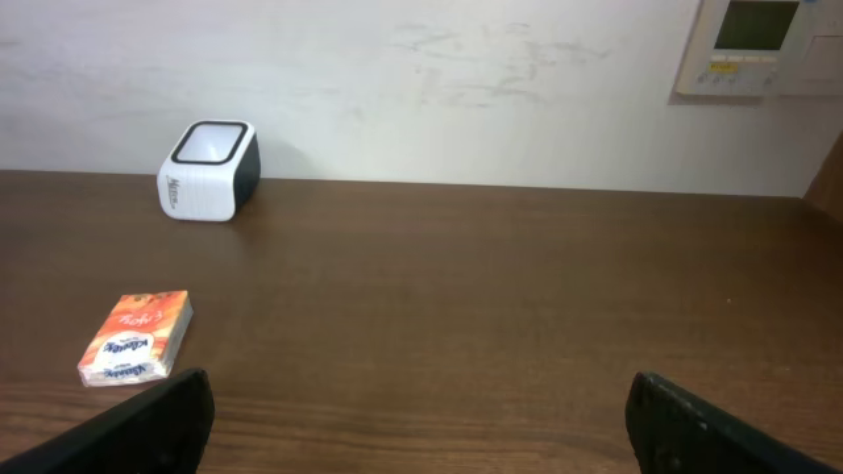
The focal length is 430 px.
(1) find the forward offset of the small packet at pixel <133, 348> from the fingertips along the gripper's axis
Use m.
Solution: 0.158 m
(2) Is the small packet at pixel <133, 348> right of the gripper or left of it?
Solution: left
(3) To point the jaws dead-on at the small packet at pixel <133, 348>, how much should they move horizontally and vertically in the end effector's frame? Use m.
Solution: left 0.195 m, down 0.119 m
